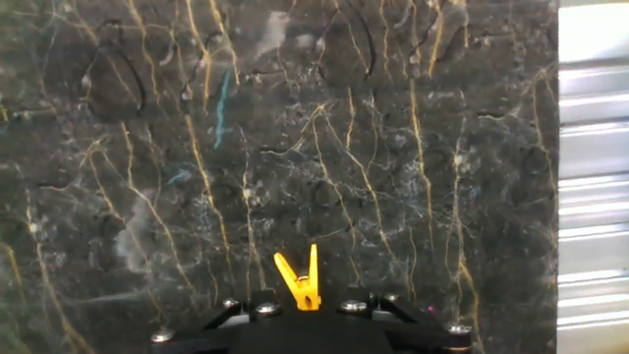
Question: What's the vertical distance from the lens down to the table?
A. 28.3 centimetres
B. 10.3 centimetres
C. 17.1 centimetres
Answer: A

